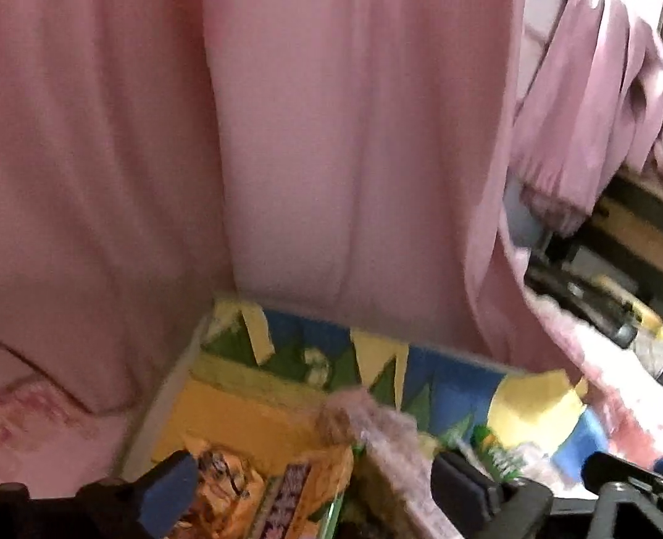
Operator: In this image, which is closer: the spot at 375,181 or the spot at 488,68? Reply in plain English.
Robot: The spot at 488,68 is in front.
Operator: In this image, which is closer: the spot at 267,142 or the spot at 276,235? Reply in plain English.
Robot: The spot at 267,142 is in front.
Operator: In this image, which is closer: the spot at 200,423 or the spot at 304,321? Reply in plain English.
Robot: The spot at 200,423 is in front.
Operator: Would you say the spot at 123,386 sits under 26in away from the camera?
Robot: yes
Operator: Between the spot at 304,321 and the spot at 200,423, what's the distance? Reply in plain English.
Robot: roughly 5.3in
